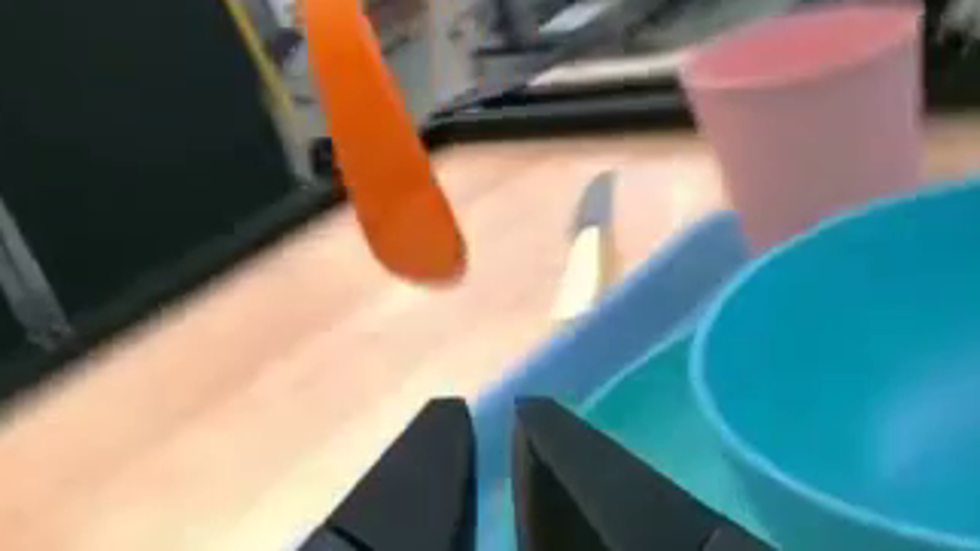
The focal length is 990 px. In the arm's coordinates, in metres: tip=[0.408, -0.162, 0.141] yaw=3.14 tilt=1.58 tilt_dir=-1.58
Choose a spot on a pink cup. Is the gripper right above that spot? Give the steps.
Pink cup: at (808, 111)
Where the gripper would land: below the image
Error right in the image ≈ 0.122 m
Error up in the image ≈ 0.224 m
Image right, in the arm's axes = (cos(yaw), sin(yaw)) = (cos(3.14), sin(3.14)) = (-1.000, 0.002)
Image up, in the arm's axes = (-sin(yaw), cos(yaw)) = (-0.002, -1.000)
Move = error right · image right + error up · image up = 0.122 · (-1.000, 0.002) + 0.224 · (-0.002, -1.000) = (-0.122, -0.224) m
Goal = tip + move = (0.408, -0.162) + (-0.122, -0.224) = (0.286, -0.386) m
Distance to move = √((-0.122)² + (-0.224)²) = 0.255 m
Lined up (within 0.02 m)? 0.255 ≥ 0.02, so no
